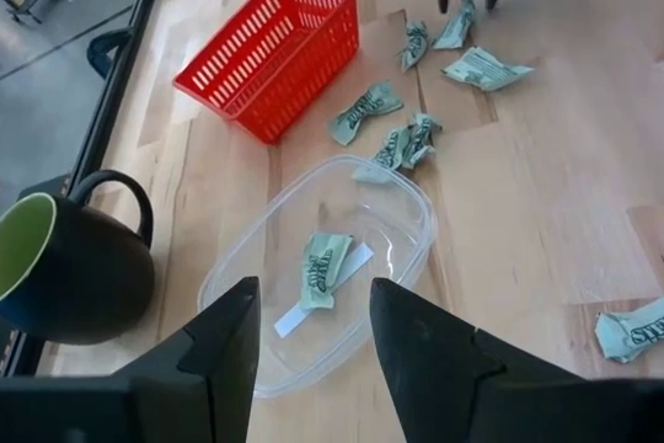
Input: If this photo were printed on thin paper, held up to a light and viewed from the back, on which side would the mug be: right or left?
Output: right
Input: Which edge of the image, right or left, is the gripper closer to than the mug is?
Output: right
